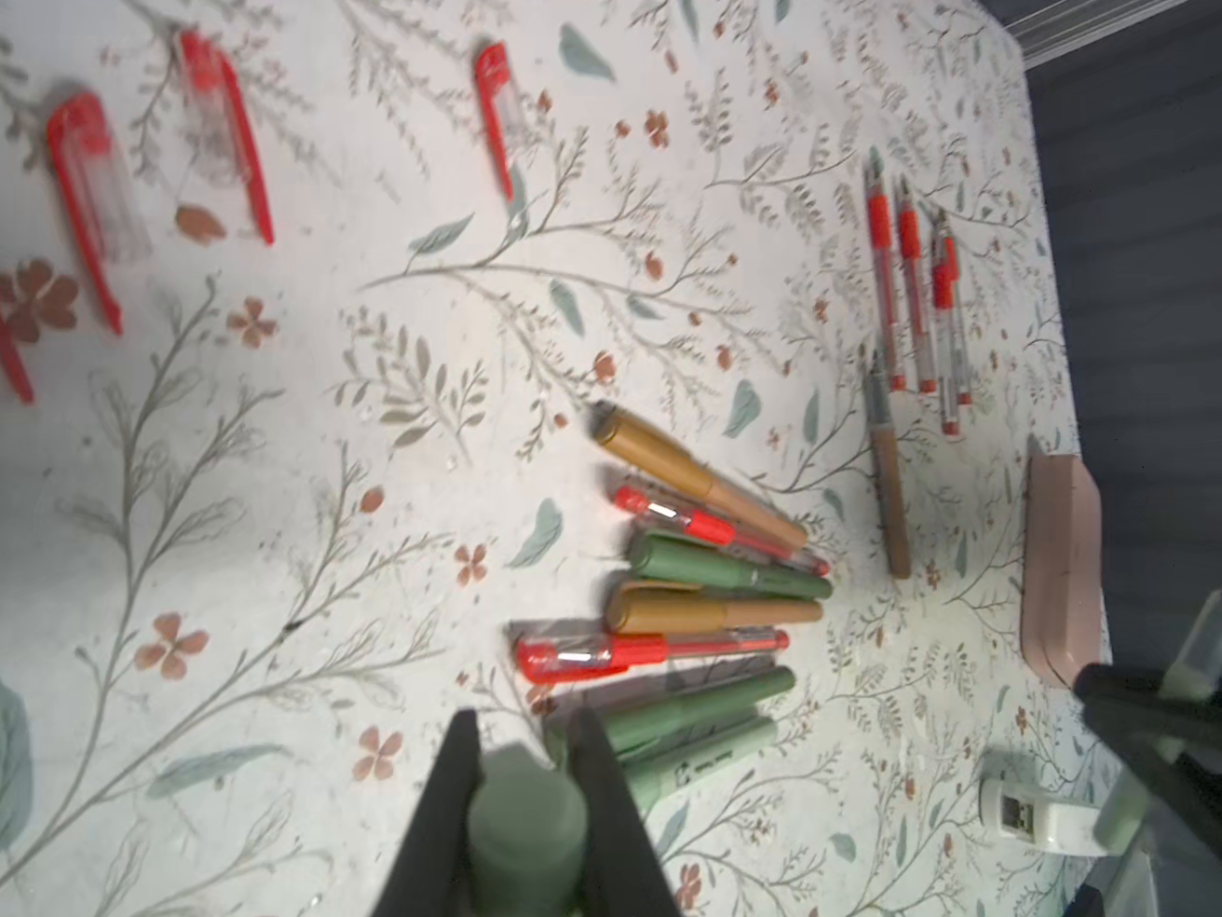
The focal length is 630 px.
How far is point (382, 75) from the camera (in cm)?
19.7
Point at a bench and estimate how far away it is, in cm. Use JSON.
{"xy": [207, 503], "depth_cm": 15.4}
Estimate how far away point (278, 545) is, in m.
0.163
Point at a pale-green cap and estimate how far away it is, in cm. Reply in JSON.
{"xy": [525, 835], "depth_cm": 6.5}
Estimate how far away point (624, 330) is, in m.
0.250
